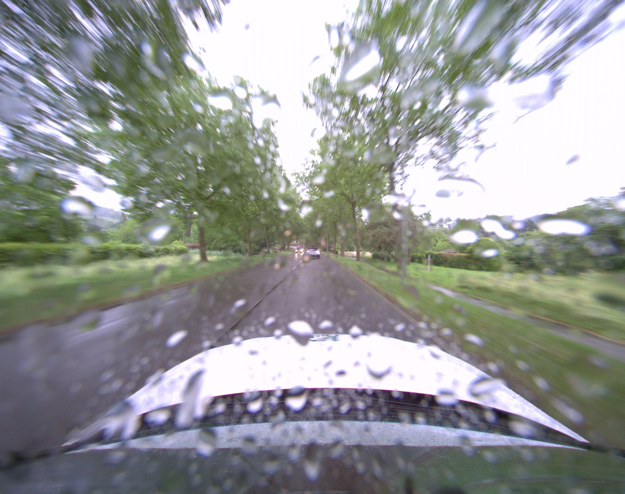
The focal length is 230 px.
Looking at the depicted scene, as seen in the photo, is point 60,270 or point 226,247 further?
point 226,247

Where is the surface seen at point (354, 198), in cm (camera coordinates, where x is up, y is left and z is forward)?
(552, -448, 2790)

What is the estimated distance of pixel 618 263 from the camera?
71.7 feet

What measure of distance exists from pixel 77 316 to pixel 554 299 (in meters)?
16.8

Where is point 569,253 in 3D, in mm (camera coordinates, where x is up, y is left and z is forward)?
(-793, -25488, 23599)

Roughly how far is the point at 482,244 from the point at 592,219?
9.08 meters

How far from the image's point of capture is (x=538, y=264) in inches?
1100

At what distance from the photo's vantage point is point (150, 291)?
306 inches

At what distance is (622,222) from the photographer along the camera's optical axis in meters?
19.9

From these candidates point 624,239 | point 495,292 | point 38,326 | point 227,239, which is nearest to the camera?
point 38,326

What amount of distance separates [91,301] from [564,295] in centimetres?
1783

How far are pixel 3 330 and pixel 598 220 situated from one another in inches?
1488

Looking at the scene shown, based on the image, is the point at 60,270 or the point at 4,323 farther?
the point at 60,270

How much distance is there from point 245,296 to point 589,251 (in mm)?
32281

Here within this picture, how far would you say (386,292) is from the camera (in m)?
7.36

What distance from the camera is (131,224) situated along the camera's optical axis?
246 feet

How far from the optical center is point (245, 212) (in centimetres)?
2392

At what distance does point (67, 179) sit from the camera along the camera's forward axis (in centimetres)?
987

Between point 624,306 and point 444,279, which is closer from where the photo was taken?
point 624,306

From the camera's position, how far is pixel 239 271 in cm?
1458

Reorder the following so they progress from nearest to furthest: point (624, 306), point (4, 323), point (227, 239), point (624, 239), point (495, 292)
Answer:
1. point (4, 323)
2. point (624, 306)
3. point (495, 292)
4. point (624, 239)
5. point (227, 239)

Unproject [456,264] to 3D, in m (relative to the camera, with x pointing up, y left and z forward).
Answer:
(-2.69, -19.90, 33.30)

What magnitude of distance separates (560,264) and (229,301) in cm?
4001
